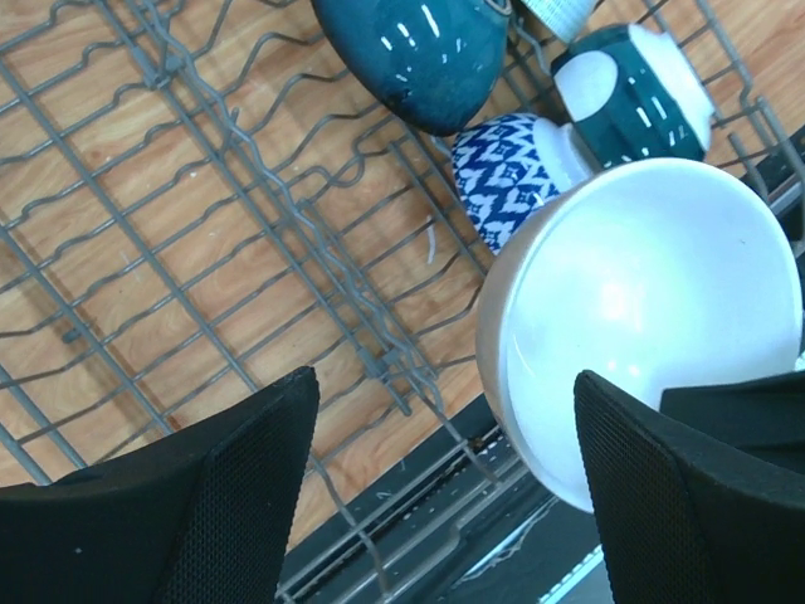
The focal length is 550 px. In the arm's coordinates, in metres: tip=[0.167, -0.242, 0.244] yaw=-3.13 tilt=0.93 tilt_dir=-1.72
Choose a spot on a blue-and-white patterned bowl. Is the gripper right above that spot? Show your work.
Blue-and-white patterned bowl: at (518, 160)
Where the gripper would land: (374, 345)
Gap right in the picture ≈ 0.068 m
Gap up in the picture ≈ 0.106 m
Picture right, in the arm's axes = (cos(yaw), sin(yaw)) = (cos(-3.13), sin(-3.13)) = (-1.000, -0.012)
Picture up, in the arm's axes = (-sin(yaw), cos(yaw)) = (0.012, -1.000)
Move = gap right × picture right + gap up × picture up = 0.068 × (-1.000, -0.012) + 0.106 × (0.012, -1.000) = (-0.067, -0.107) m
Target = tip + move = (0.167, -0.242) + (-0.067, -0.107) = (0.100, -0.349) m
Distance to move = √((-0.067)² + (-0.107)²) = 0.126 m
Lined up (within 0.02 m)? 0.126 ≥ 0.02, so no
